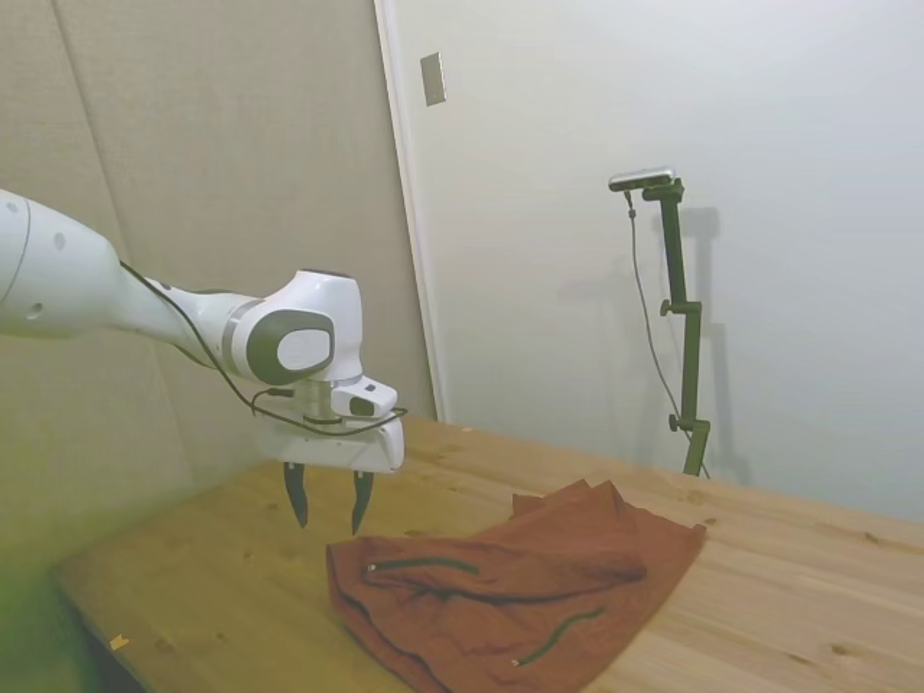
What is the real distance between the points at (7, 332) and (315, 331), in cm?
27.3
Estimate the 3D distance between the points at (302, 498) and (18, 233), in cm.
47.3
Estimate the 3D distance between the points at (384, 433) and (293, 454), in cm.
13.4
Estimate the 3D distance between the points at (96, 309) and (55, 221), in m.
0.073
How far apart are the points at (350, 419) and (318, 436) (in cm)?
5.9
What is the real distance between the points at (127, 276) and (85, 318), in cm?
12.9
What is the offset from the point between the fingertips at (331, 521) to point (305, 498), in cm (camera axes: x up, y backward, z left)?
3.4, 0.8, 3.4
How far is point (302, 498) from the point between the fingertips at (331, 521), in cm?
5.2
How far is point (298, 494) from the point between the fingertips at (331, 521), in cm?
6.0
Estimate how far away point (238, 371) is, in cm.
63.1
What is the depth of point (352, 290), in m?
0.699
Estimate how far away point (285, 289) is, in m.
0.660
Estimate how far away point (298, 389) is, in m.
0.710
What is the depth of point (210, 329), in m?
0.644
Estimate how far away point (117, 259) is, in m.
0.490
